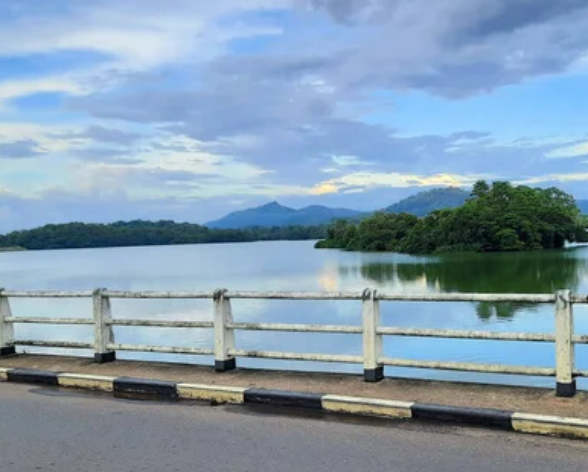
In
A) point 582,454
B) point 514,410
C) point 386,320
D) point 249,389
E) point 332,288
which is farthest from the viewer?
point 332,288

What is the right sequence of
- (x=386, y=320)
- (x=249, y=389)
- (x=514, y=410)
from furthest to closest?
(x=386, y=320), (x=249, y=389), (x=514, y=410)

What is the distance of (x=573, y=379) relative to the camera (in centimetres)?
726

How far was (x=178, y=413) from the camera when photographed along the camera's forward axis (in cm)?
774

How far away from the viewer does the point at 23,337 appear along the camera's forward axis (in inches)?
992

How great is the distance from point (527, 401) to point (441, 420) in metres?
0.93

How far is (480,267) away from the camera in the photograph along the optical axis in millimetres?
63694

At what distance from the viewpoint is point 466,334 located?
7.74 metres

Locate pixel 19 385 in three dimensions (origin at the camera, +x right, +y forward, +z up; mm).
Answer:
(-3599, 9752, -1968)

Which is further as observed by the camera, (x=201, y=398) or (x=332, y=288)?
(x=332, y=288)

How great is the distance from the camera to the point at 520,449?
5.87m

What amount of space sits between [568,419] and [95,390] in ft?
18.6

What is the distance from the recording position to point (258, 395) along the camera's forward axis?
26.2 feet

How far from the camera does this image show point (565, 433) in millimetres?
6197

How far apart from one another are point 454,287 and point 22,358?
124 feet

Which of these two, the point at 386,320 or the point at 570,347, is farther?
the point at 386,320

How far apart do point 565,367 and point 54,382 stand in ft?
20.8

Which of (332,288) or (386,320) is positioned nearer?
(386,320)

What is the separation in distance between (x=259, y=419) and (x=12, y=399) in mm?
3320

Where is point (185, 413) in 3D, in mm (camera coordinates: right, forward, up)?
(-1139, 7739, -1858)

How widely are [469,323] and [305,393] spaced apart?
76.6ft

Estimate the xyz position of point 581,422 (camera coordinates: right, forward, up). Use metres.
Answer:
(2.42, 6.14, -1.57)

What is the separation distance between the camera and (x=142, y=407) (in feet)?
26.7
